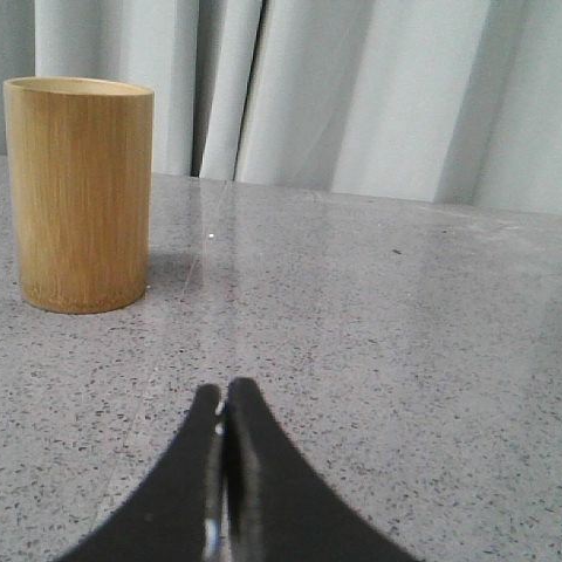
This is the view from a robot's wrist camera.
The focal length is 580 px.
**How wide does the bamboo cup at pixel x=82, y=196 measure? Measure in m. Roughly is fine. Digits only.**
0.08

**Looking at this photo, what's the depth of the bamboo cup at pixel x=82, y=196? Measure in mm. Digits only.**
316

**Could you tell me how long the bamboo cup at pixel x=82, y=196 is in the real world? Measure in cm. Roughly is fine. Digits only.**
15

